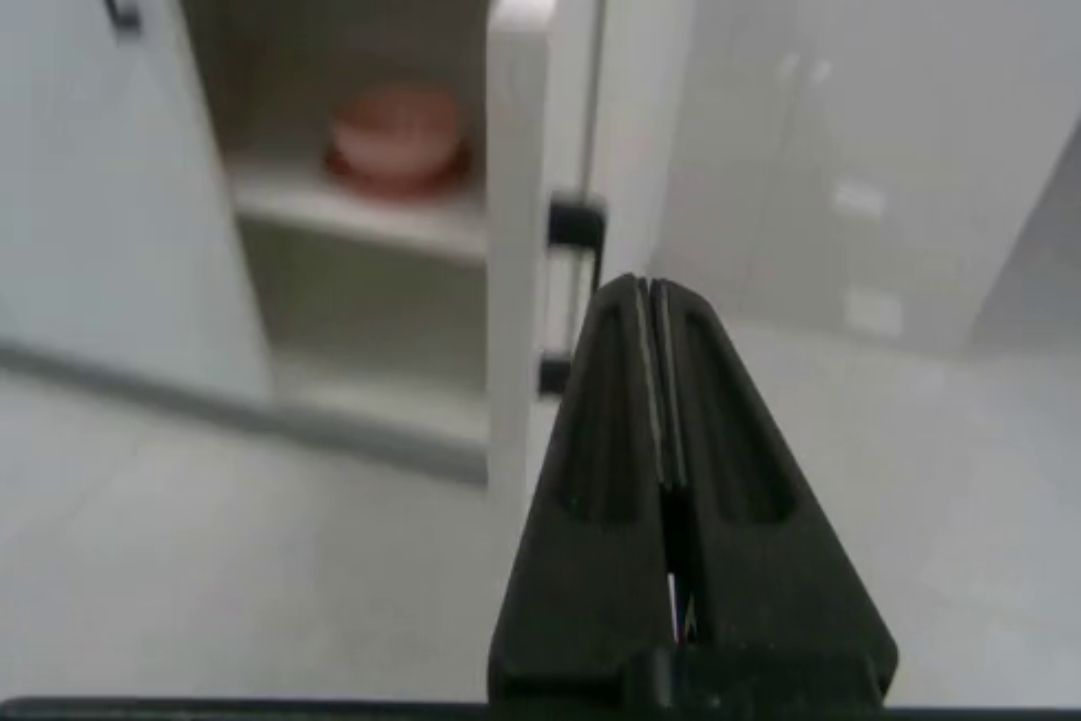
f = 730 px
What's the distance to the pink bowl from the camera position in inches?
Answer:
29.7 inches, roughly.
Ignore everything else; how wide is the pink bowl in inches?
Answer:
The pink bowl: about 5.2 inches.
